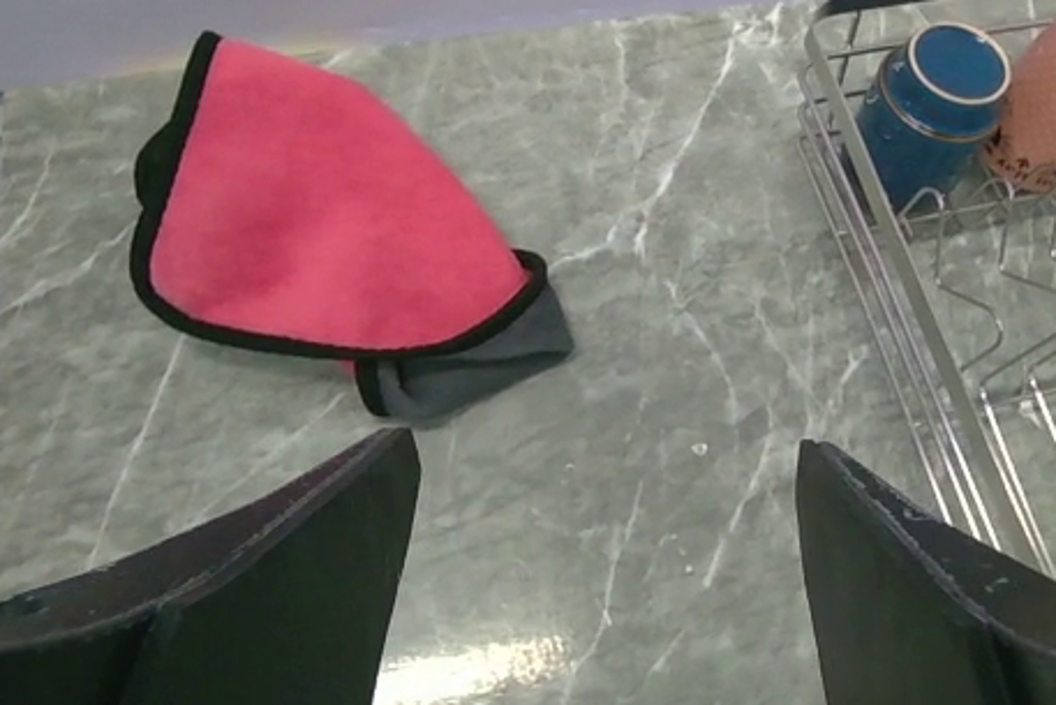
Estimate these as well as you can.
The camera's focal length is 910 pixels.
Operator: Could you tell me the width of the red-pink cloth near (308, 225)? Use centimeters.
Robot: 18.7 cm
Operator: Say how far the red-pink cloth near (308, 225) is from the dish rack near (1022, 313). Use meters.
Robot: 0.379 m
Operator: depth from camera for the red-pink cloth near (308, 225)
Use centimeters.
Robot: 43.5 cm
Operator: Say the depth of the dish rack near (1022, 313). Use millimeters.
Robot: 498 mm
